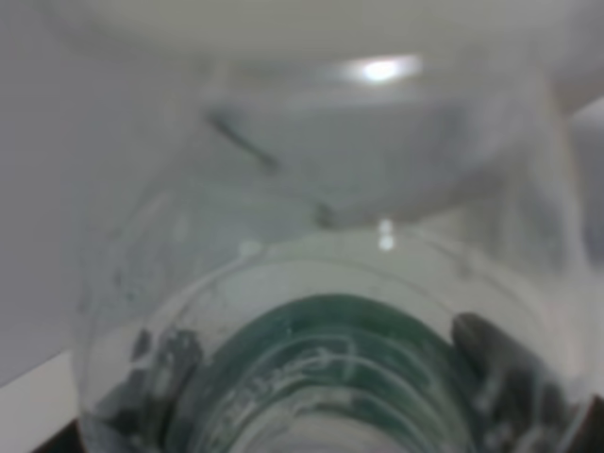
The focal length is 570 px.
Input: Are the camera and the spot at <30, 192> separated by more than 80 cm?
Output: no
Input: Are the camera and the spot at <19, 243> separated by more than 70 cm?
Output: no
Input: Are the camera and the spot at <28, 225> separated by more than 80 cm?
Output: no
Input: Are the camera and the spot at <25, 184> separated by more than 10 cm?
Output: yes
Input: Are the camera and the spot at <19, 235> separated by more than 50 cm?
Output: no
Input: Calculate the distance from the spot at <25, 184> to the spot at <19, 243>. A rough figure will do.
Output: 3 cm
